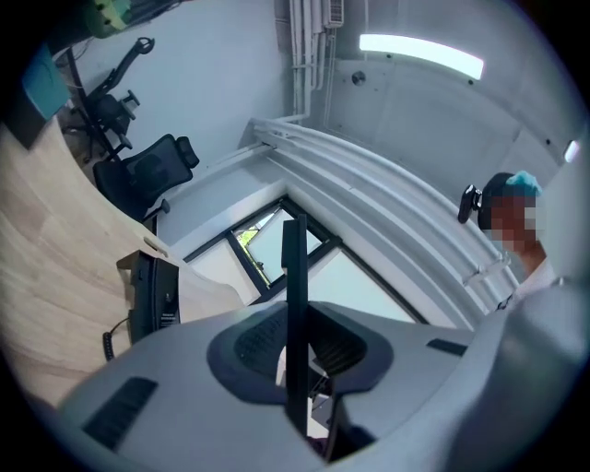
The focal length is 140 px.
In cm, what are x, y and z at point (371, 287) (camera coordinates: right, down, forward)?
(70.6, 48.6, 115.4)

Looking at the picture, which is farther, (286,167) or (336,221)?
(286,167)

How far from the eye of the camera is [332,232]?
4.642 ft

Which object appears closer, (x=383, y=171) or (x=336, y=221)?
(x=383, y=171)

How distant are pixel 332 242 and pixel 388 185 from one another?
27.69 inches

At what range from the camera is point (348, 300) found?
112.0 cm

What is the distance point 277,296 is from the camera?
1115mm

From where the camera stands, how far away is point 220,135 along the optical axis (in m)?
1.57

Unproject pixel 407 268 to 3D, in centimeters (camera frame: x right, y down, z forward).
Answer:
(87.7, 26.6, 90.3)

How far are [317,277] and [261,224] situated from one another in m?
0.99

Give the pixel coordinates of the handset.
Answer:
[141, 293]

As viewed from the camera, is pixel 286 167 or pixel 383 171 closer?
pixel 383 171

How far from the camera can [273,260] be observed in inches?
61.35

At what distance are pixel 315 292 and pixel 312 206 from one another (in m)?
0.85

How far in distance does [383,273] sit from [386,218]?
485 millimetres

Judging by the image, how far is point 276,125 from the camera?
137.2 cm

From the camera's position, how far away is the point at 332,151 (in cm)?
117.6

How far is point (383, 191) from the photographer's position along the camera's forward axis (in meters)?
0.91
